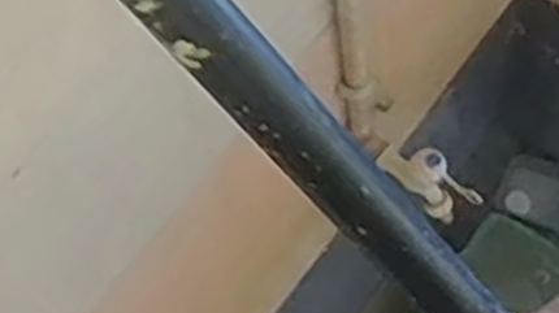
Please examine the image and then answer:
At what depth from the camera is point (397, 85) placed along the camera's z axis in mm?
1309

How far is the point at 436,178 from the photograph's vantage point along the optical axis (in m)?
1.126

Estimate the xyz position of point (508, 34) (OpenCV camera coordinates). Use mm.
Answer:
(385, -205, 1695)

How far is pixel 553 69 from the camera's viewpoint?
67.50 inches

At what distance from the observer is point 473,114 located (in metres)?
1.844

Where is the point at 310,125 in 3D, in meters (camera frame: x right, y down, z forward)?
(0.008, -0.008, 0.248)

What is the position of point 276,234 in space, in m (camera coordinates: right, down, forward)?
(-0.004, 0.098, 1.278)

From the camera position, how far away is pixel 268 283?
1.290 meters

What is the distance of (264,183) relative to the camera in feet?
4.062

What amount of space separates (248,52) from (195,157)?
2.145 ft

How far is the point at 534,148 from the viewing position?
1.856m

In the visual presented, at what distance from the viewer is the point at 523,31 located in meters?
1.680

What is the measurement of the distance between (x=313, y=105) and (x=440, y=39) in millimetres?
1069

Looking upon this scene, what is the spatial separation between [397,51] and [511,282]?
0.594 metres

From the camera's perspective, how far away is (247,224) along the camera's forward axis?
4.099 ft
